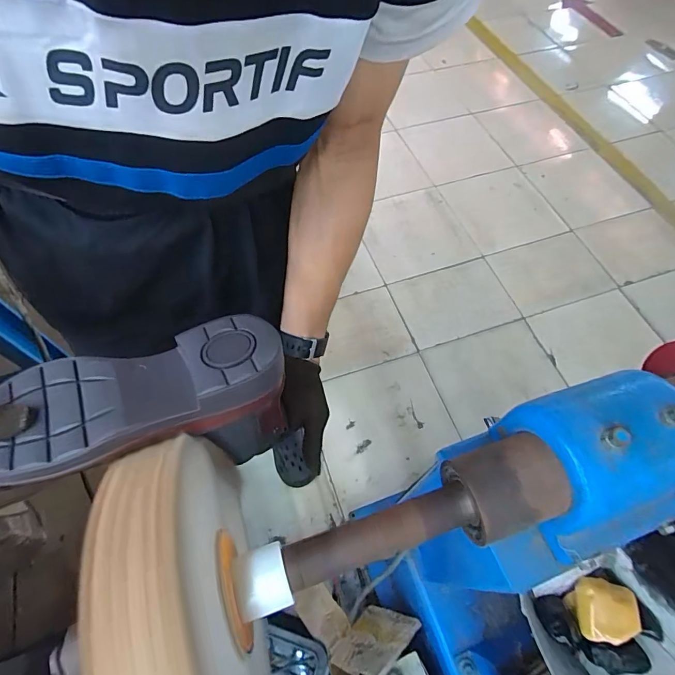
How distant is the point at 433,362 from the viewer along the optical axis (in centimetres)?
132.7

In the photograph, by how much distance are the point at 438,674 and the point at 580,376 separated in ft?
3.085

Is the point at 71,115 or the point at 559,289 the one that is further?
the point at 559,289

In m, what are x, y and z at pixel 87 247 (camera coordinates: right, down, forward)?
(-0.223, -0.080, 0.366)

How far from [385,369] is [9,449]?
1.083 metres

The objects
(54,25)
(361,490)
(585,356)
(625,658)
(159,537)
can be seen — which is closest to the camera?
(54,25)

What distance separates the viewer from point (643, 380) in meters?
0.368

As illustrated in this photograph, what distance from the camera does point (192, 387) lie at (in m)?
0.323

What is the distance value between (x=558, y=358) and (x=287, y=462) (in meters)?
0.917

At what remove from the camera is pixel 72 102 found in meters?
0.190

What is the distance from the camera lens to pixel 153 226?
0.358 m

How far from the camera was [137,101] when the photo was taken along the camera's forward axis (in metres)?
0.194

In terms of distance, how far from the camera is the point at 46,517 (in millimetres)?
1088

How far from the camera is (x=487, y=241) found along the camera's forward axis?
5.322 ft

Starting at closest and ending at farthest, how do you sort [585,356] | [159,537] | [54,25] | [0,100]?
[54,25] < [0,100] < [159,537] < [585,356]

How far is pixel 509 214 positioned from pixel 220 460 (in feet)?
5.317

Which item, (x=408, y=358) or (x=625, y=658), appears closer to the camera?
(x=625, y=658)

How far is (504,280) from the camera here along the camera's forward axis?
1.501 m

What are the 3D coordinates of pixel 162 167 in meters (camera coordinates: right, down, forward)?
(-0.100, -0.097, 0.234)

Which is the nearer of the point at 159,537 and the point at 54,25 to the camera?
the point at 54,25

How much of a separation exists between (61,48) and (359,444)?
1125 mm

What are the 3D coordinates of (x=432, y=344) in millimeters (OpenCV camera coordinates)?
(316, 25, 1362)

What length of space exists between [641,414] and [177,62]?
406 mm
